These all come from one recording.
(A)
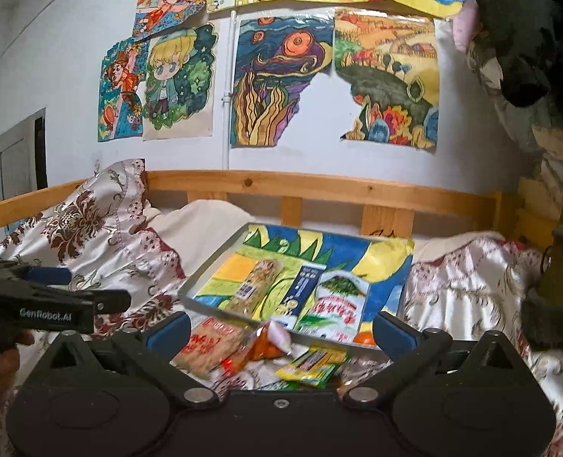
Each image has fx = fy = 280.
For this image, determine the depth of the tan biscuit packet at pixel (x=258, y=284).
Somewhere near 44.9 cm.

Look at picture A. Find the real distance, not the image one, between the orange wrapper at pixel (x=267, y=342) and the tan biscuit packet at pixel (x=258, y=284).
12.7 cm or so.

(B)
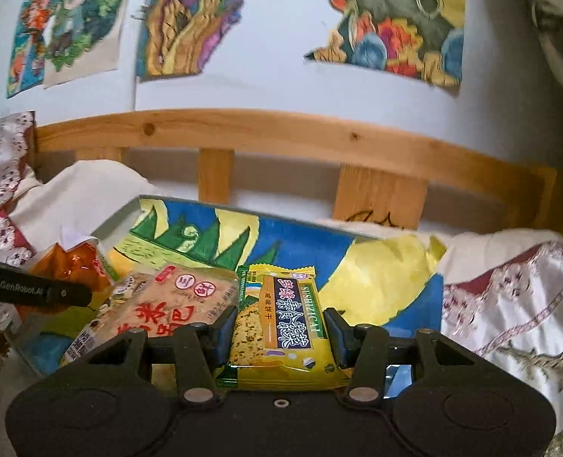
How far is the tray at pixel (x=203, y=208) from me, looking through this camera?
I'd say 31.4 cm.

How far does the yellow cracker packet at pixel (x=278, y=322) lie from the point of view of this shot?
Close to 12.7 cm.

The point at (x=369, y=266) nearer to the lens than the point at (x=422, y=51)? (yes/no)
Yes.

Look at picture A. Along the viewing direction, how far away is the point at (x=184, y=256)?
Close to 58.2 cm.

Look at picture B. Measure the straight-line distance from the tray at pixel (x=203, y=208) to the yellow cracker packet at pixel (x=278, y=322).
About 21.8 cm apart.

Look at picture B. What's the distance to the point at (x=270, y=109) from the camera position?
Looks like 38.9 cm.

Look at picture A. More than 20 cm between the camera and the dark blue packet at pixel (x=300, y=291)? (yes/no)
Yes.

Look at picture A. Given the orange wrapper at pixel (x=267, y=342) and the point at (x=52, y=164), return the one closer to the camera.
The orange wrapper at pixel (x=267, y=342) is nearer.

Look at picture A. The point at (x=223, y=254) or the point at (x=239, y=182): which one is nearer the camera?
the point at (x=223, y=254)

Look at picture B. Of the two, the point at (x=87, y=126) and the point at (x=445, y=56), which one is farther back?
The point at (x=87, y=126) sits farther back.

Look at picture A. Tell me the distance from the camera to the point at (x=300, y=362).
Maybe 29.7 cm.

